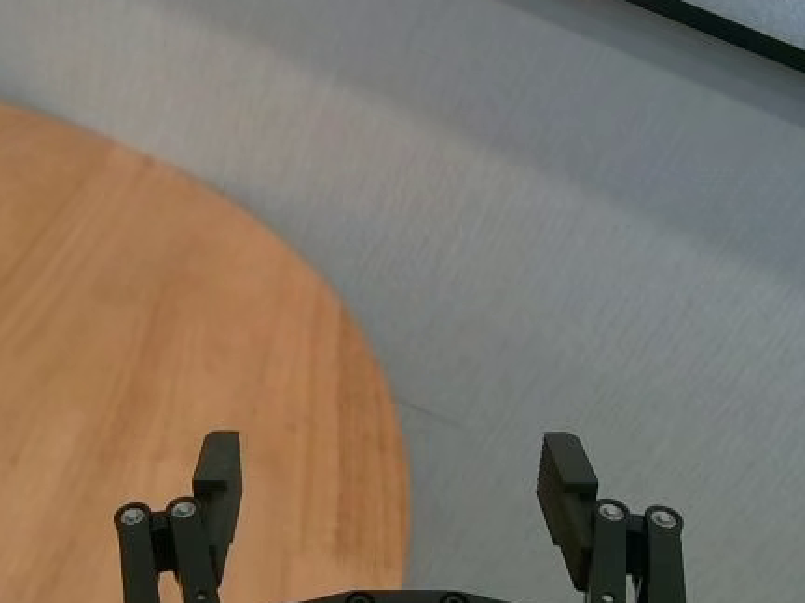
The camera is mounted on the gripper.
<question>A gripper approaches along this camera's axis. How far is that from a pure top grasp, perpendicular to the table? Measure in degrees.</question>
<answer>62 degrees</answer>
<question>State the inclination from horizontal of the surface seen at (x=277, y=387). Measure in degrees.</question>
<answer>0 degrees</answer>
